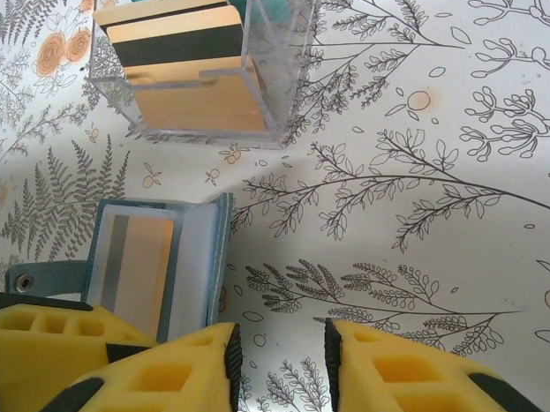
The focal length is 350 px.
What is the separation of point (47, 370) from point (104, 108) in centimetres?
18.8

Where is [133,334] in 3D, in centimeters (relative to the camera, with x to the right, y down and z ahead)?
(-5.6, 5.2, 13.8)

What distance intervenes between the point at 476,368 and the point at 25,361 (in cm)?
13.5

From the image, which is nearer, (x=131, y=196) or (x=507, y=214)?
(x=507, y=214)

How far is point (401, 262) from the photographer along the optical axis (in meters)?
0.138

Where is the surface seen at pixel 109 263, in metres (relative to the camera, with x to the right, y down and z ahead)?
(-0.097, 0.034, 0.202)

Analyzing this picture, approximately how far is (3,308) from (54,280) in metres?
0.089

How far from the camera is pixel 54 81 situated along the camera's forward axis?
29.1 cm

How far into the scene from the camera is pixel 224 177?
18.7 cm

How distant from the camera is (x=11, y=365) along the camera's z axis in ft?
0.377

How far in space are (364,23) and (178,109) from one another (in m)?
0.103

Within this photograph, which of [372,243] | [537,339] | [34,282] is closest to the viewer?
[537,339]

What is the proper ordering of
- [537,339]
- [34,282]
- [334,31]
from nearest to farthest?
[537,339], [334,31], [34,282]

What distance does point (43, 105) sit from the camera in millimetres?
294

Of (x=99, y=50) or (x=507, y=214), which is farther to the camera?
(x=99, y=50)

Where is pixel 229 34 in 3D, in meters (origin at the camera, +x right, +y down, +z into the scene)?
(-0.019, -0.073, 0.146)

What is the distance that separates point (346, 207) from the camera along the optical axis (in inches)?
6.00

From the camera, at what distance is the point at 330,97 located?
0.165 meters

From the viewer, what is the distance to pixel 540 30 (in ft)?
0.420

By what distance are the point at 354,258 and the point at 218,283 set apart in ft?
0.201

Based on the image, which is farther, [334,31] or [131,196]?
[131,196]

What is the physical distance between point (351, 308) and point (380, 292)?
0.046ft

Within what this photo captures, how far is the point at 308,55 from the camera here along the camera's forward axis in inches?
6.88
